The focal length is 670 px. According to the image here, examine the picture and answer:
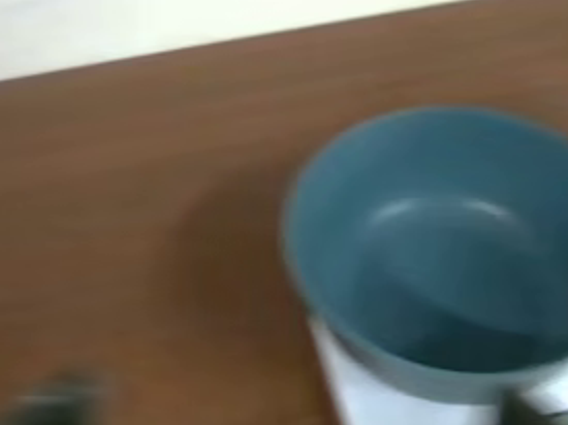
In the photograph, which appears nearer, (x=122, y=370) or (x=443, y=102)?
(x=122, y=370)

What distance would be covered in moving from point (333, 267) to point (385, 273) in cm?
3.5

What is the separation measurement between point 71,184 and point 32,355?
146 mm

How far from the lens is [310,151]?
51.6cm

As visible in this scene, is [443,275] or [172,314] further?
[172,314]

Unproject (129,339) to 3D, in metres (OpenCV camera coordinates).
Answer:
(-0.094, 0.077, 0.415)

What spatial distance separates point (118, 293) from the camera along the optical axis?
43.9 cm

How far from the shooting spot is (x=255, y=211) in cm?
47.8

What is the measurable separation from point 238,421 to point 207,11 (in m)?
0.383

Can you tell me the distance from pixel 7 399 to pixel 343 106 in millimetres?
326

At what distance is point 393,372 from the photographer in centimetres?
29.7

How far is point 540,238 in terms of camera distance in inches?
14.94

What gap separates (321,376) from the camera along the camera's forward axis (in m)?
0.388

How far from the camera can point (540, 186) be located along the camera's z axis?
37.5 cm

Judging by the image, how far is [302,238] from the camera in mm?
341

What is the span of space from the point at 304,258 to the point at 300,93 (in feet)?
0.862

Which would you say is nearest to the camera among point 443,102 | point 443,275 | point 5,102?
point 443,275

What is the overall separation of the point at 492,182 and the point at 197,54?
1.078ft

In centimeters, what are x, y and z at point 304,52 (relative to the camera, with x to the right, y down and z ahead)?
(1.9, -14.7, 60.7)

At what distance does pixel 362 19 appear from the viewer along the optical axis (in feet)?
2.097

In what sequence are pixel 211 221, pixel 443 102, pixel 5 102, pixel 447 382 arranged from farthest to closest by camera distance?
1. pixel 5 102
2. pixel 443 102
3. pixel 211 221
4. pixel 447 382

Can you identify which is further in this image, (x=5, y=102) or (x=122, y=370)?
(x=5, y=102)

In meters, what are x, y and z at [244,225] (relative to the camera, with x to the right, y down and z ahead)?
(-0.027, 0.009, 0.469)
